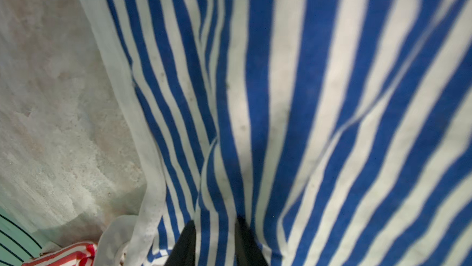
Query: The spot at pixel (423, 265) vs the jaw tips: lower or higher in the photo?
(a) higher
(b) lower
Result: (b) lower
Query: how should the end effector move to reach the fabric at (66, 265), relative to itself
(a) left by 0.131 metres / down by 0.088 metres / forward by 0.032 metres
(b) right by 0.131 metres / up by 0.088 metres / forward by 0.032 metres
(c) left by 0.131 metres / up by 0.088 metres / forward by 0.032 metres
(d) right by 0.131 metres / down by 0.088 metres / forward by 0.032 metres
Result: (a) left by 0.131 metres / down by 0.088 metres / forward by 0.032 metres
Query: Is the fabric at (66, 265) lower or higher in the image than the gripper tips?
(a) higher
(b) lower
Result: (b) lower
